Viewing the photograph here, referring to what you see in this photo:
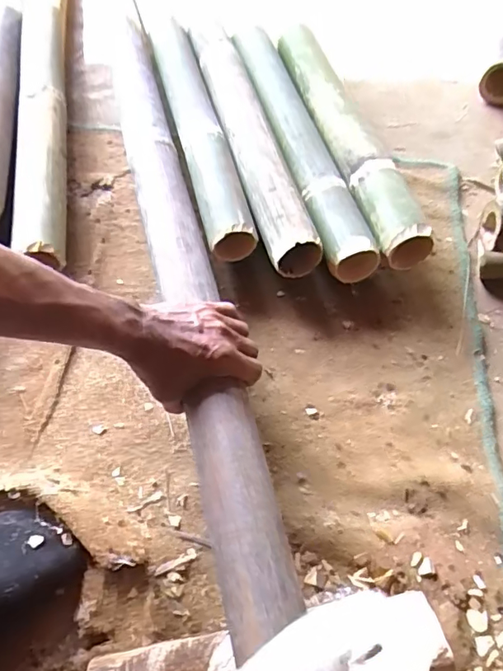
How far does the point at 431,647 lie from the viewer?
447mm

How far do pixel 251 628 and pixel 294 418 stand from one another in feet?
0.790

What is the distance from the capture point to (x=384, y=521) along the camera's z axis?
0.542 metres

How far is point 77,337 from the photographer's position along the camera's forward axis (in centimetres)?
44.7

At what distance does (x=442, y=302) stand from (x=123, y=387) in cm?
41.9

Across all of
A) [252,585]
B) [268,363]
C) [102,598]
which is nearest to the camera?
[252,585]

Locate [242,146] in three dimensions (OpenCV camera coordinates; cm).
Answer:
(-1.2, -25.9, 71.9)

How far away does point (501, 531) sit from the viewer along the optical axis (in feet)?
1.751

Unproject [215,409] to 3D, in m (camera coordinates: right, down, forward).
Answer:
(-0.035, 0.071, 0.506)

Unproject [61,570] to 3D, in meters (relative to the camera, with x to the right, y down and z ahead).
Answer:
(-0.177, 0.219, 0.491)

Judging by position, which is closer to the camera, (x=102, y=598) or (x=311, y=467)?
(x=102, y=598)

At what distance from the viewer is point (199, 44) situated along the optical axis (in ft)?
2.777

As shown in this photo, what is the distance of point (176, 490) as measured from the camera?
55.9cm

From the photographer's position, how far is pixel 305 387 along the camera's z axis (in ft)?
2.038

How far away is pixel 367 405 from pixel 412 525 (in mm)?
138

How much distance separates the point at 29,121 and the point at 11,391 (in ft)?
1.208

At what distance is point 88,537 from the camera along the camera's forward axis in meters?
0.506

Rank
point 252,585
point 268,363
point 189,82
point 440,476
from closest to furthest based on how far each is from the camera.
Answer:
1. point 252,585
2. point 440,476
3. point 268,363
4. point 189,82

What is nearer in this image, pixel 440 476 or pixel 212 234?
pixel 440 476

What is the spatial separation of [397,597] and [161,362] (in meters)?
0.307

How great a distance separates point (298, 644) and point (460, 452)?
284mm

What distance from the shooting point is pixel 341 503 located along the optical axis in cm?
55.2

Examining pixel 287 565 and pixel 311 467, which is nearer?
pixel 287 565
